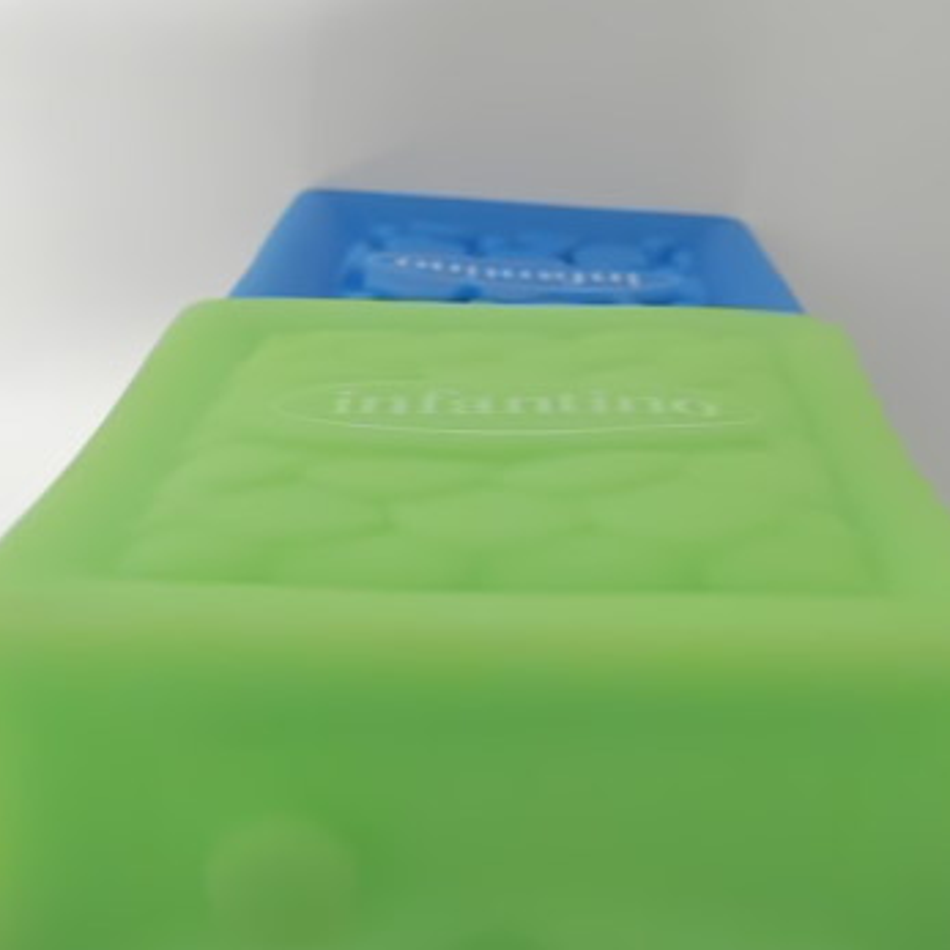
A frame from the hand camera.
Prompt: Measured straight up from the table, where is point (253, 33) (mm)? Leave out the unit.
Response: 0

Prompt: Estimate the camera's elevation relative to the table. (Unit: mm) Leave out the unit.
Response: 162

